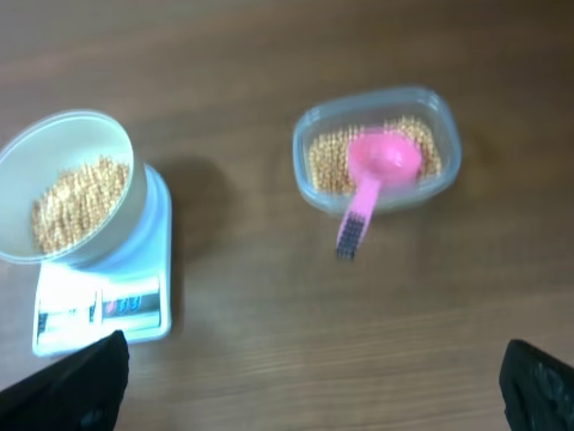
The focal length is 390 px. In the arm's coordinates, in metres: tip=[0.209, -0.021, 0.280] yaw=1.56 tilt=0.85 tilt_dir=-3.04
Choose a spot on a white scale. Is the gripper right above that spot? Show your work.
White scale: pixel (102, 298)
Where the gripper would land: (355, 378)
Offset right in the image ≈ -0.269 m
Offset up in the image ≈ 0.077 m
Image right, in the arm's axes = (cos(yaw), sin(yaw)) = (cos(1.56), sin(1.56)) = (0.011, 1.000)
Image up, in the arm's axes = (-sin(yaw), cos(yaw)) = (-1.000, 0.011)
Move = offset right * image right + offset up * image up = -0.269 * (0.011, 1.000) + 0.077 * (-1.000, 0.011) = (-0.080, -0.268) m
Target = tip + move = (0.209, -0.021) + (-0.080, -0.268) = (0.129, -0.289) m
Length of the move = sqrt((-0.080)^2 + (-0.268)^2) = 0.280 m
Lined up (within 0.02 m)? 0.280 >= 0.02, so no
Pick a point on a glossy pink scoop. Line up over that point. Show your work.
Glossy pink scoop: pixel (384, 155)
Where the gripper would land: (355, 378)
Offset right in the image ≈ 0.040 m
Offset up in the image ≈ 0.222 m
Image right, in the arm's axes = (cos(yaw), sin(yaw)) = (cos(1.56), sin(1.56)) = (0.011, 1.000)
Image up, in the arm's axes = (-sin(yaw), cos(yaw)) = (-1.000, 0.011)
Move = offset right * image right + offset up * image up = 0.040 * (0.011, 1.000) + 0.222 * (-1.000, 0.011) = (-0.222, 0.042) m
Target = tip + move = (0.209, -0.021) + (-0.222, 0.042) = (-0.013, 0.021) m
Length of the move = sqrt((-0.222)^2 + 0.042^2) = 0.226 m
Lined up before moving (within 0.02 m)? 0.226 >= 0.02, so no
